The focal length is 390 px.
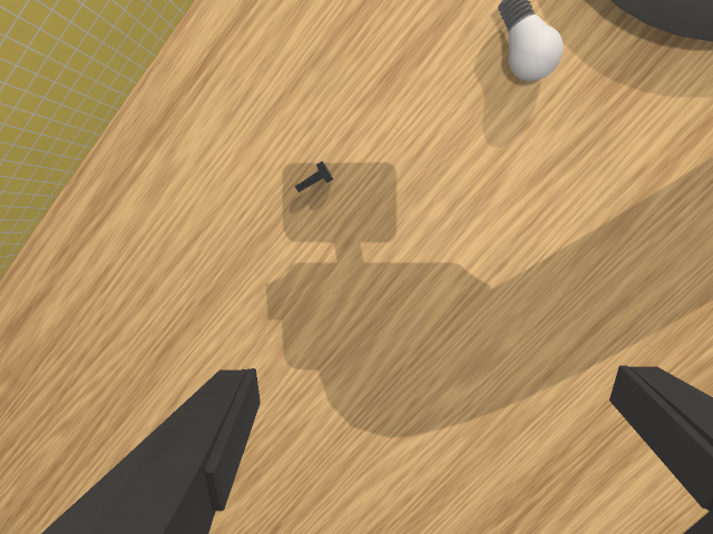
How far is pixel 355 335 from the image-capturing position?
11.02 inches

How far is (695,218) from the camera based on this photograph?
0.818 feet

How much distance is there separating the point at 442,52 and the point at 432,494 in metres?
0.31

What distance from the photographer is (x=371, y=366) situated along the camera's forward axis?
28.1 cm

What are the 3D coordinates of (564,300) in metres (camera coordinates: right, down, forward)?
(0.140, 0.023, 0.263)

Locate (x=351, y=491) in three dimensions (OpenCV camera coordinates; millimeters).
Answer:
(-4, 168, 292)

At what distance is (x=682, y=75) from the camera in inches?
9.54

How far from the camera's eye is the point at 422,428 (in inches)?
11.07

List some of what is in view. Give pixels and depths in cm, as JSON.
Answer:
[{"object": "bolt", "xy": [315, 177], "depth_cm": 26.2}, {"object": "bulb", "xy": [530, 41], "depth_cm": 22.4}]

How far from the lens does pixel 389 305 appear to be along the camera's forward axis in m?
0.28

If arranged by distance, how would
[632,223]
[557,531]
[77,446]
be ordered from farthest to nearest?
[77,446] → [557,531] → [632,223]

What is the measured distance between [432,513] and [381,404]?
0.296 feet

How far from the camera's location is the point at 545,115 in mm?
253

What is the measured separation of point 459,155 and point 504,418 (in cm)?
18.6

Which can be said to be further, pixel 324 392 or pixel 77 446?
pixel 77 446

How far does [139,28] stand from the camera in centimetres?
59.9

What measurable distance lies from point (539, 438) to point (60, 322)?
370 mm

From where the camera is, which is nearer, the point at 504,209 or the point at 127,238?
the point at 504,209
